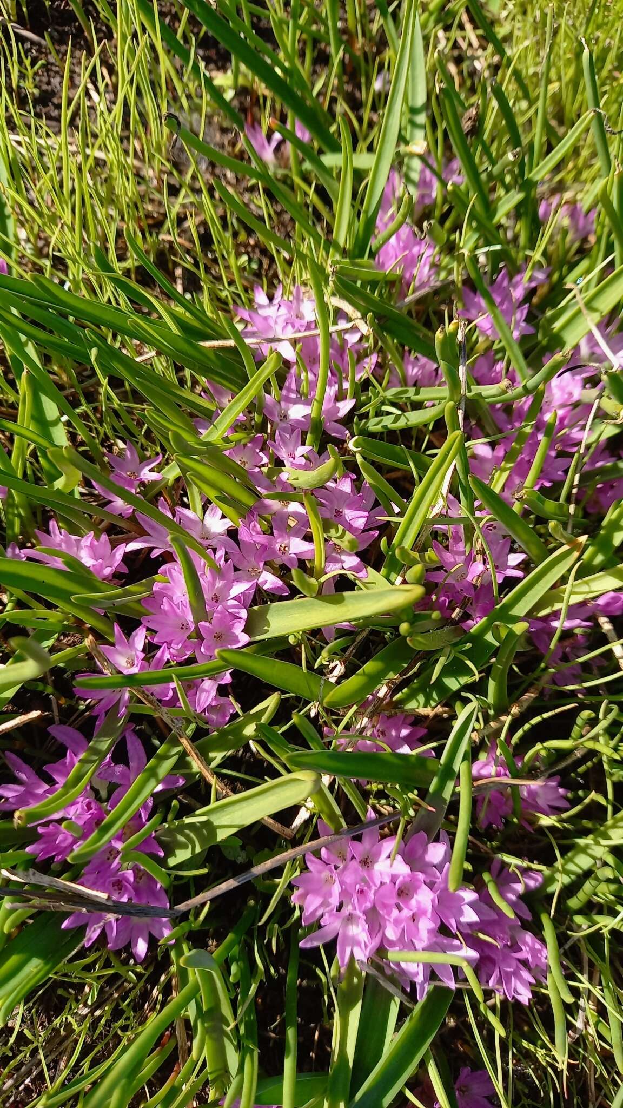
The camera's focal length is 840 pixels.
The magenta flower seen at (81, 551) appears at a camera distance of 33.8 cm.
Looking at the narrow green leaf seen at (416, 110) and the flower cluster seen at (419, 912), what sits nearer the lens is the flower cluster.
The estimated distance from the green leaf seen at (166, 766) to the narrow green leaf seen at (416, 110) is 29.6 cm.
In the depth comparison of the dry brown stick seen at (279, 861) and pixel (428, 276), the closer one is the dry brown stick seen at (279, 861).
